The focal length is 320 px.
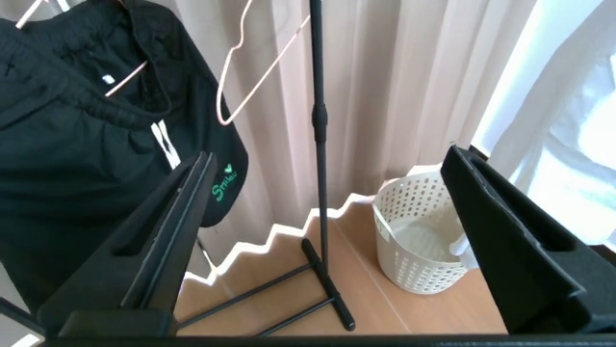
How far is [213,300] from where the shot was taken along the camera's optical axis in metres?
1.247

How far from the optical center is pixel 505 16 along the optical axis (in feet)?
3.593

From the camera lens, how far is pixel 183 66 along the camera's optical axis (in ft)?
1.957

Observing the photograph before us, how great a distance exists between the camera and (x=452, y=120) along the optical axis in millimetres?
1404

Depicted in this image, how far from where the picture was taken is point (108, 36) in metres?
0.478

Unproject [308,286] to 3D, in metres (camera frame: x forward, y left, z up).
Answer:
(1.269, -0.012, -0.455)

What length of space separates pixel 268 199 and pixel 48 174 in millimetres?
885

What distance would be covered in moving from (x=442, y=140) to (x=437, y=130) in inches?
3.95

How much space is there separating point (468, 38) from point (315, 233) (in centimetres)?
97.1

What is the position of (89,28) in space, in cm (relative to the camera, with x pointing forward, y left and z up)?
(45.5, 31.2, 21.0)

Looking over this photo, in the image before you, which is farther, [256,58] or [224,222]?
[224,222]

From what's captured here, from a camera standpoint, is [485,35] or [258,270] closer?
[485,35]

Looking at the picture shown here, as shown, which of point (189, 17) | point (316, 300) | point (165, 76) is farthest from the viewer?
point (316, 300)

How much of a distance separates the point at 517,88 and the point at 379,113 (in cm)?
66.0

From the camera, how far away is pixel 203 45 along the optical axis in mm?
726

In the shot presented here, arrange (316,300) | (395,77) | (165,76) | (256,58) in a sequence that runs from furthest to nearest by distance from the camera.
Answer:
1. (316,300)
2. (395,77)
3. (256,58)
4. (165,76)

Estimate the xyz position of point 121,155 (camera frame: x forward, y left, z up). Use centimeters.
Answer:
(47.7, 27.8, 2.7)

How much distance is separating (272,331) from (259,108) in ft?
2.597

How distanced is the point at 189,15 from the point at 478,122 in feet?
4.490

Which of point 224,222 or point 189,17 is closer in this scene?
point 189,17

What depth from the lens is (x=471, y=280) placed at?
1.253 m

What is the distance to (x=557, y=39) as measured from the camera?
1.132m

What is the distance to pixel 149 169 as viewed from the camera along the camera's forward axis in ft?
1.728
